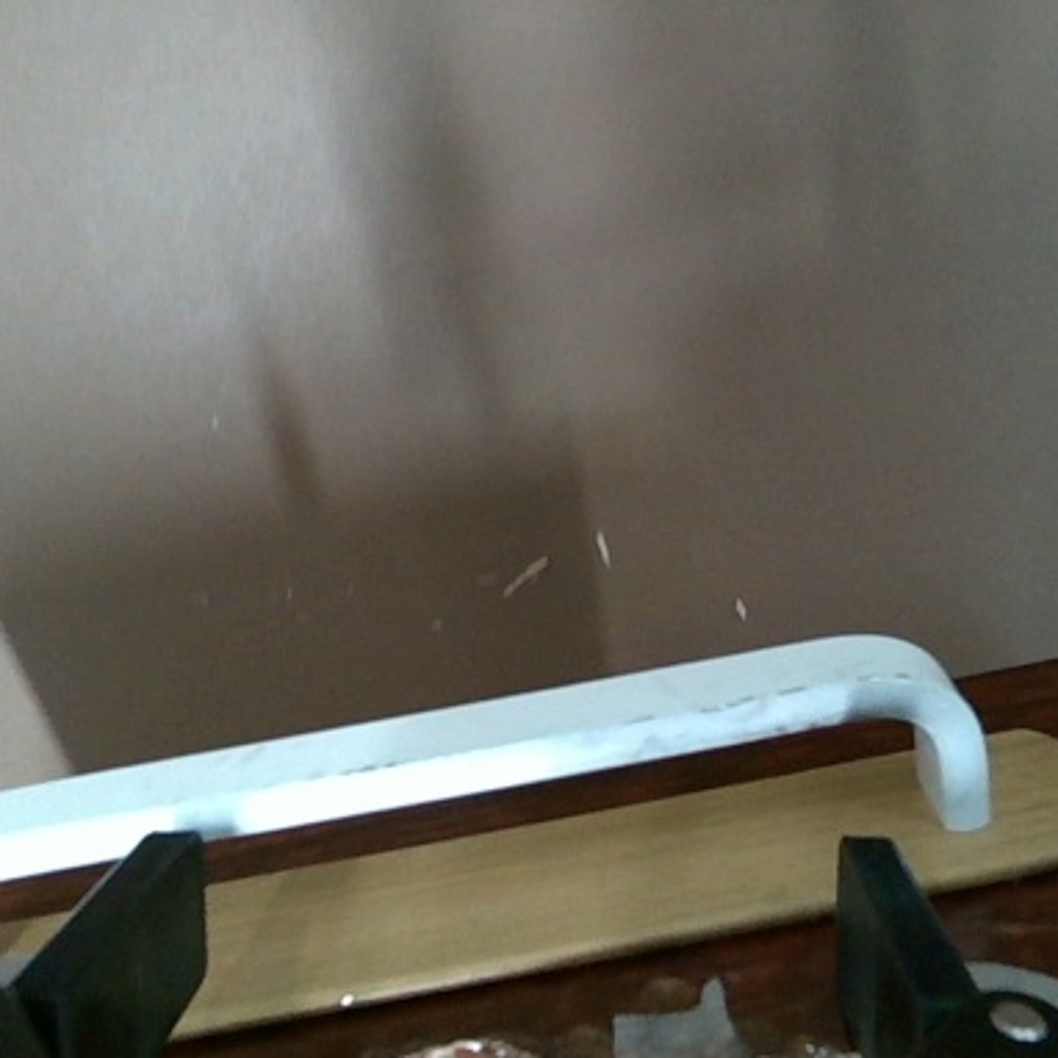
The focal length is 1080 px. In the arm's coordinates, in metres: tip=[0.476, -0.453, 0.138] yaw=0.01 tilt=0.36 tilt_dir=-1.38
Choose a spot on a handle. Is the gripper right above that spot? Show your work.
Handle: pixel (447, 754)
Going straight down, the gripper lands at: (513, 457)
Error right in the picture ~ -0.011 m
Error up in the picture ~ 0.014 m, ignoring height (the point only appears below the landing spot because of the viewpoint)
Picture right, in the arm's axes = (cos(yaw), sin(yaw)) = (cos(0.01), sin(0.01)) = (1.000, 0.010)
Picture up, in the arm's axes = (-sin(yaw), cos(yaw)) = (-0.010, 1.000)
Move = error right * picture right + error up * picture up = -0.011 * (1.000, 0.010) + 0.014 * (-0.010, 1.000) = (-0.011, 0.014) m
Target = tip + move = (0.476, -0.453) + (-0.011, 0.014) = (0.465, -0.439) m
Distance to move = sqrt((-0.011)**2 + 0.014**2) = 0.018 m
Lined up (within 0.02 m)? 0.018 < 0.02, so yes
